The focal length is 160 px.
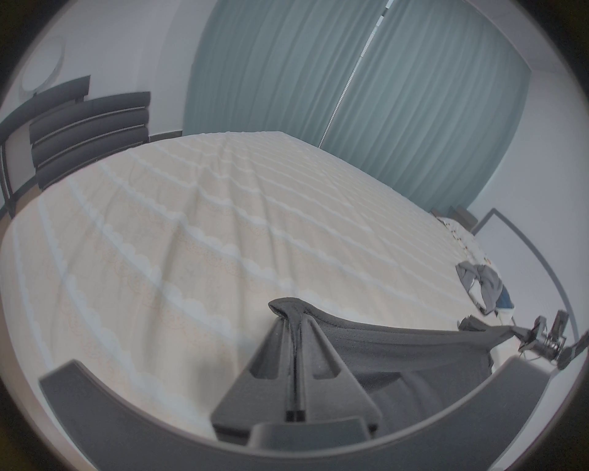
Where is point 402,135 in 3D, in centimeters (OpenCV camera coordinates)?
(91.3, -83.1, 101.9)

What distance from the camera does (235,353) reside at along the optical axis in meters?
0.11

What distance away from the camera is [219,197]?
0.828 ft

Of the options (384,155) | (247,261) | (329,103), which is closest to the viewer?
(247,261)

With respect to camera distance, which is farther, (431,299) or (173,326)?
(431,299)

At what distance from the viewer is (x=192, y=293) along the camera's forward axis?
0.13 m

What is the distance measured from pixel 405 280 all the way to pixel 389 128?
1353 mm

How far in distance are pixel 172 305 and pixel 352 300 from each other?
20.8 centimetres

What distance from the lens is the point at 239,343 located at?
120 millimetres

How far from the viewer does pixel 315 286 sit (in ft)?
0.64

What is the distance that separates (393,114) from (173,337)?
5.350 ft

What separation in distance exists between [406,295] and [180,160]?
542 mm

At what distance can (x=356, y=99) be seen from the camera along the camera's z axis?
3.184ft

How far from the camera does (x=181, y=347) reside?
0.320ft

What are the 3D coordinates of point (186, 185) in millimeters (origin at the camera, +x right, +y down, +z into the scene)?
(-187, -88, 242)

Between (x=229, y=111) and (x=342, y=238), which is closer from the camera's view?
(x=342, y=238)

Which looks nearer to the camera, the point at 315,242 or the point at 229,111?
the point at 315,242

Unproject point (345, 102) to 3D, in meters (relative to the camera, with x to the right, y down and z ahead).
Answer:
(0.424, -1.066, 1.009)

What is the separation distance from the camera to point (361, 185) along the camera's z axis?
65.7 cm

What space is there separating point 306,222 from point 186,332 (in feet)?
0.79

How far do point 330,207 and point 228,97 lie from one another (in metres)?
1.69

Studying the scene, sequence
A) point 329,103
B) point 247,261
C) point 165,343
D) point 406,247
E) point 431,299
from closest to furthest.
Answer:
point 165,343 < point 247,261 < point 431,299 < point 406,247 < point 329,103

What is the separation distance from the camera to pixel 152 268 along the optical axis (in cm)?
12.9
